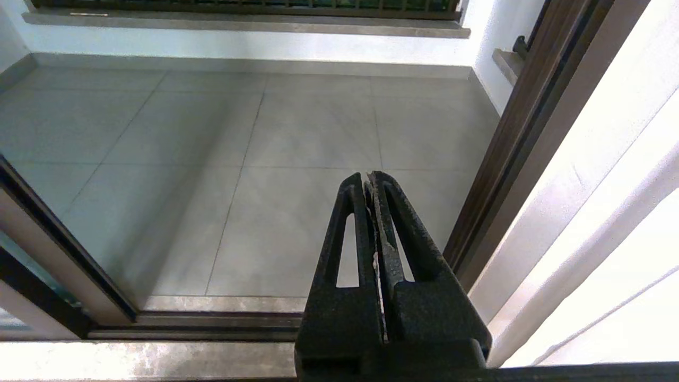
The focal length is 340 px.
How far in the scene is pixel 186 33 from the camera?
184.3 centimetres

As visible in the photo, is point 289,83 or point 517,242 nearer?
point 517,242

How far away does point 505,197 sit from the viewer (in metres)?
0.525

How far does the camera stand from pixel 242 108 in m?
1.701

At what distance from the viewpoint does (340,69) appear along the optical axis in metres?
2.011

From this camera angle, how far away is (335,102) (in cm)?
179.0

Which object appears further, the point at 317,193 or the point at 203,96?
the point at 203,96

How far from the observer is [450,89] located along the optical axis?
1926mm

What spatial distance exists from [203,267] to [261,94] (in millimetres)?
1017

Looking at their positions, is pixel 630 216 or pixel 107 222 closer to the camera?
pixel 630 216

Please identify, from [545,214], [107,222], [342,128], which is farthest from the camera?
[342,128]

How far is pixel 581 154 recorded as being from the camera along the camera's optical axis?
0.417 meters

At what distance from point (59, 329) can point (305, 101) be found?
4.426 feet

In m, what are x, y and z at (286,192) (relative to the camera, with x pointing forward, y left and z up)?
(1.346, 0.217, 0.007)

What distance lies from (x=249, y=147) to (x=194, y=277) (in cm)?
63.4

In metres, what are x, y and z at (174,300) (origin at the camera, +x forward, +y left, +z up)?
(1.042, 0.512, -0.324)

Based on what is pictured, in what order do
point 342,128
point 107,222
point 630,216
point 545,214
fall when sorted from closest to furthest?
point 630,216 → point 545,214 → point 107,222 → point 342,128

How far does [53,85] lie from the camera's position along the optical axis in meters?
1.762

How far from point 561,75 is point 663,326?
0.982 ft

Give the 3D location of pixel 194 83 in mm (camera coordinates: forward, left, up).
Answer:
(1827, 794, 599)

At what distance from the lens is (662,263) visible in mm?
348

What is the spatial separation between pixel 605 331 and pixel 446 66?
187.4 centimetres

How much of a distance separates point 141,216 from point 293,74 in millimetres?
1138
